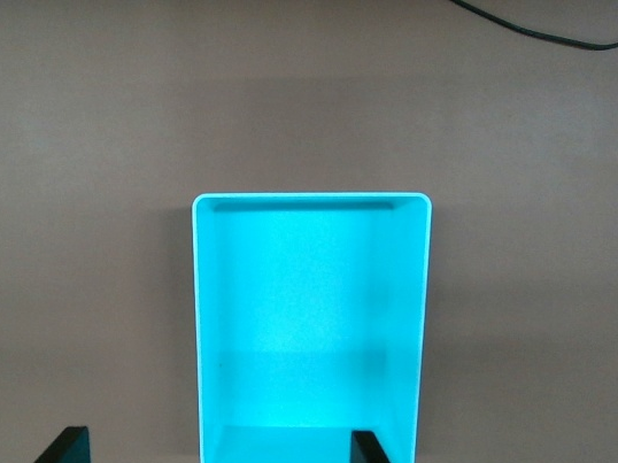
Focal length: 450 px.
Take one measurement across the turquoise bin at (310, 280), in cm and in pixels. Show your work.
Real size ≈ 24.5 cm
Opposite edges: (197, 336), (422, 336)
Size in the image = 422 − 197 = 225 px
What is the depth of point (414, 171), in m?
0.54
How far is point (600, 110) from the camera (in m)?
0.52
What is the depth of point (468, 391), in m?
0.58
